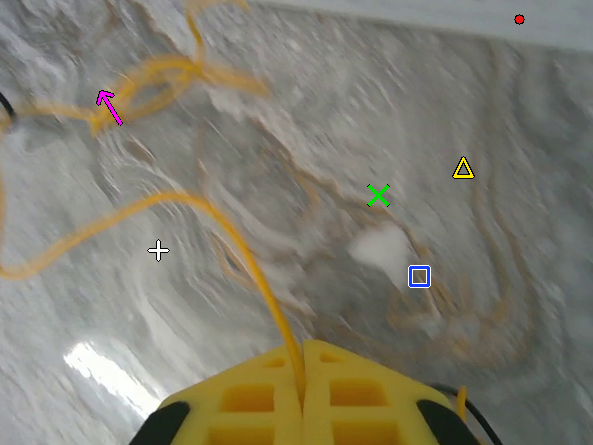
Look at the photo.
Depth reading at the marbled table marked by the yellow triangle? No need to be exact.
It's about 12 centimeters away.

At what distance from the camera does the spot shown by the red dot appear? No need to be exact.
I'd estimate 12 centimeters.

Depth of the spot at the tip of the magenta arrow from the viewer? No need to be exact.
The camera is 13 centimeters from the spot at the tip of the magenta arrow.

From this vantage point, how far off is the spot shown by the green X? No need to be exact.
I'd estimate 12 centimeters.

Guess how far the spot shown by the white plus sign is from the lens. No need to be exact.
I'd say 12 centimeters.

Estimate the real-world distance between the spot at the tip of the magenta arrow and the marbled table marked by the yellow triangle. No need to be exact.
Best guess: 13 centimeters.

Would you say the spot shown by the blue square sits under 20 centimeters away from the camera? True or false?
true

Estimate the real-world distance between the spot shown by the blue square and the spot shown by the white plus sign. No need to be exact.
9 centimeters or so.

